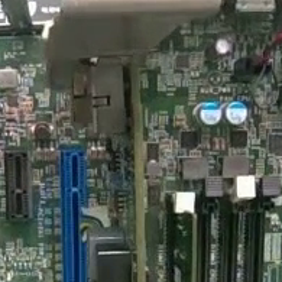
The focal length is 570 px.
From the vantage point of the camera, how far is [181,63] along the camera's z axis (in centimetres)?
22.0

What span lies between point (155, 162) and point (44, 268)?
0.192 feet

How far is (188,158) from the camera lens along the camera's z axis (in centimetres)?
21.8

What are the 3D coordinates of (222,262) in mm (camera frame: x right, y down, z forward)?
(31, 47, 220)

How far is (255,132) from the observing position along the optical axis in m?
0.224

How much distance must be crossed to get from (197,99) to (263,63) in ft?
0.092

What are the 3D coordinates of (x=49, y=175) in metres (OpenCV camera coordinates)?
(-0.034, 0.013, 0.213)

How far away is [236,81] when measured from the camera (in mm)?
222

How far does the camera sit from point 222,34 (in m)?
0.222

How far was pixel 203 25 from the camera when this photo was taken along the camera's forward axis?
221mm

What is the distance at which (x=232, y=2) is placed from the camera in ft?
0.699

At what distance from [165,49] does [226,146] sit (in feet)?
0.140

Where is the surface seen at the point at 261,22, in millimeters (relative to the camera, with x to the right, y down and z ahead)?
(43, -42, 223)

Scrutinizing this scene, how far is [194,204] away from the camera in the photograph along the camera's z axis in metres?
0.203

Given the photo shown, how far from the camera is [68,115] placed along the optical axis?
0.214 metres

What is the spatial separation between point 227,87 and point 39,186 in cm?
7.9
